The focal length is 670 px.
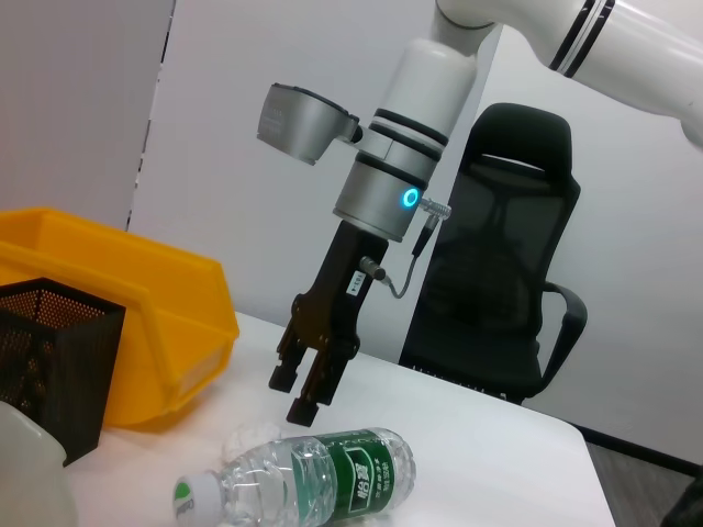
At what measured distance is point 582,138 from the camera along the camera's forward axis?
92.13 inches

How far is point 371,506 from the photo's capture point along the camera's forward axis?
46.4 cm

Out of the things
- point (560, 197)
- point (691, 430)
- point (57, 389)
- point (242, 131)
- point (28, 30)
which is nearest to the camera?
point (57, 389)

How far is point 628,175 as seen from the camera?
7.700 feet

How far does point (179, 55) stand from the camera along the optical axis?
0.840m

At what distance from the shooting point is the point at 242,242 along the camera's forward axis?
884 millimetres

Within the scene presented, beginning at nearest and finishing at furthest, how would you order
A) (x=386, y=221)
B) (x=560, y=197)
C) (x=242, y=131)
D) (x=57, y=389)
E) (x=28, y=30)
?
(x=57, y=389)
(x=386, y=221)
(x=28, y=30)
(x=242, y=131)
(x=560, y=197)

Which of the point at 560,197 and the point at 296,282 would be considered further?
the point at 560,197

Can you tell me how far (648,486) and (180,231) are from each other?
7.283 feet

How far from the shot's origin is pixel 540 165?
226.4 cm

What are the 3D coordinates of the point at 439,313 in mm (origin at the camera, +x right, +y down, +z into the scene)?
(336, 166, 2340)

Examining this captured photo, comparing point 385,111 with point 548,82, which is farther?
point 548,82

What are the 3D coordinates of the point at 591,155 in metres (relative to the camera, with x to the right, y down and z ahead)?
(0.862, -0.386, 2.348)

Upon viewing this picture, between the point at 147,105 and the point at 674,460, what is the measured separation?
8.138ft

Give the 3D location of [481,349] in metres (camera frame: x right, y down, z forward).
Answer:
(0.433, 0.263, 2.107)

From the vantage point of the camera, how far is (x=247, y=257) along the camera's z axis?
2.911 feet

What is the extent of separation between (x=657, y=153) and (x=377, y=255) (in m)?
2.127

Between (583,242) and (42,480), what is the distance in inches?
90.74

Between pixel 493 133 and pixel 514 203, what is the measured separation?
0.248 metres

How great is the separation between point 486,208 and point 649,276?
66.0 centimetres

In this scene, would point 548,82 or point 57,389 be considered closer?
point 57,389

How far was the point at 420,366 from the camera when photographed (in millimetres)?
1945

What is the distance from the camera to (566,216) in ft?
7.411
